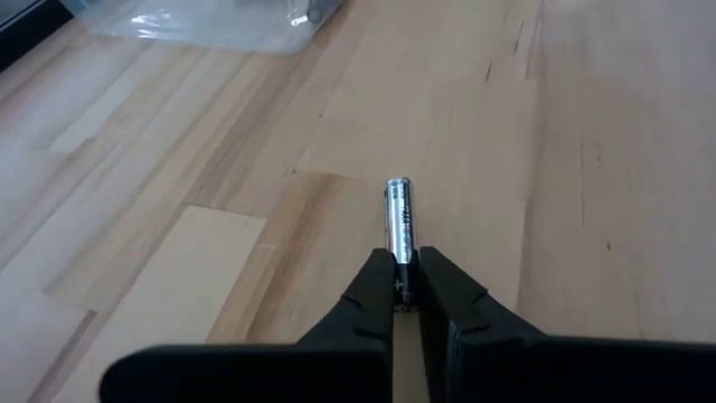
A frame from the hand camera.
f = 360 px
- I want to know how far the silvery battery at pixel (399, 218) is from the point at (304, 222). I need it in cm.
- 4.1cm
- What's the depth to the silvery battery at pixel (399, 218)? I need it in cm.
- 12.2cm
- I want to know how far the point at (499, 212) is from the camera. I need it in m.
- 0.128m
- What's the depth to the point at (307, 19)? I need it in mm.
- 241mm
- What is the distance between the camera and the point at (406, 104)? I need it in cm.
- 17.2cm
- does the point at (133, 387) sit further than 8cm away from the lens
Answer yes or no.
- No
